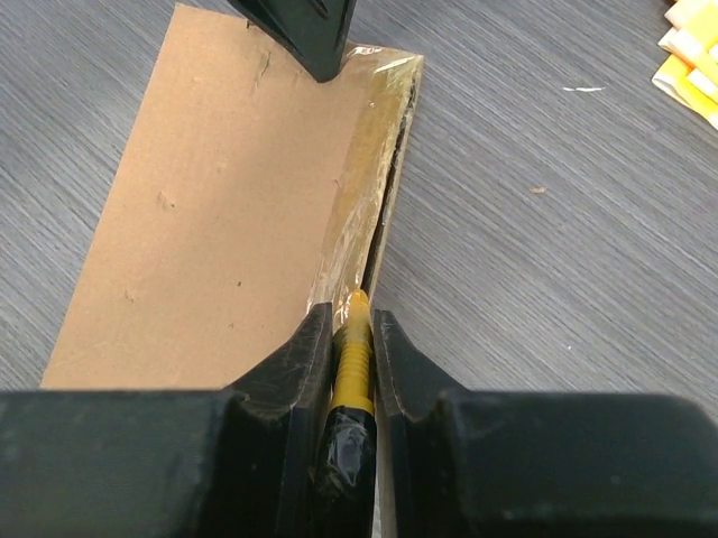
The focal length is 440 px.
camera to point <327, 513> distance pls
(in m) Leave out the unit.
0.079
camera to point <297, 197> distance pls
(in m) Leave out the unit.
0.213
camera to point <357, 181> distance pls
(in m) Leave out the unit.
0.213
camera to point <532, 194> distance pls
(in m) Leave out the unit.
0.238
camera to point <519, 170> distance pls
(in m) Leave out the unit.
0.240
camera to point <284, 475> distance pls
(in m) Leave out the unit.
0.057
